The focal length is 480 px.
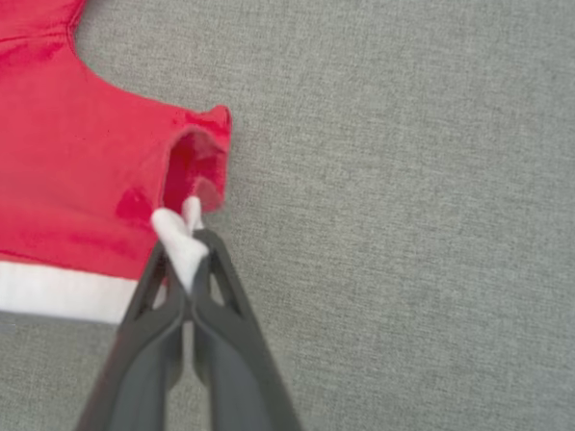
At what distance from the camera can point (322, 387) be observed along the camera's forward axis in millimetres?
205

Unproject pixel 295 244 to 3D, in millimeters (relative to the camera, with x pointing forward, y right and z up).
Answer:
(214, 3, -13)

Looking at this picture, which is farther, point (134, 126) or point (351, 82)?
point (351, 82)

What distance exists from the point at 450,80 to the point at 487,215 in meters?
0.064

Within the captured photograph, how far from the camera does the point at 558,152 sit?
0.787 ft

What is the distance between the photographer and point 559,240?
0.754 feet

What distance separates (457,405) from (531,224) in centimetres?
8.2

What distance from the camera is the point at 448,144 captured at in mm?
233

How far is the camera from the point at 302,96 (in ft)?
0.753

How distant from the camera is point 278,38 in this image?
0.236 metres

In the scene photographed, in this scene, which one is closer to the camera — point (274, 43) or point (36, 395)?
point (36, 395)

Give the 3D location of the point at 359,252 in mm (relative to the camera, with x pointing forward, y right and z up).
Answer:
(217, 29, -16)

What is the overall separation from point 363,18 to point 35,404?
237mm

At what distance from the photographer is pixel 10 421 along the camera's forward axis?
188 millimetres

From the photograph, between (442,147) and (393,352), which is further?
(442,147)

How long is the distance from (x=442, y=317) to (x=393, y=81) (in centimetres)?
10.7

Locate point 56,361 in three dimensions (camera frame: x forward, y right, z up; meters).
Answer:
(0.194, -0.100, -0.065)

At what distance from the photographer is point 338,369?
20.7 centimetres

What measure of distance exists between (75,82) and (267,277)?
130mm

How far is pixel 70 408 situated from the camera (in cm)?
19.2

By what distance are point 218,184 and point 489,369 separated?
0.433 ft
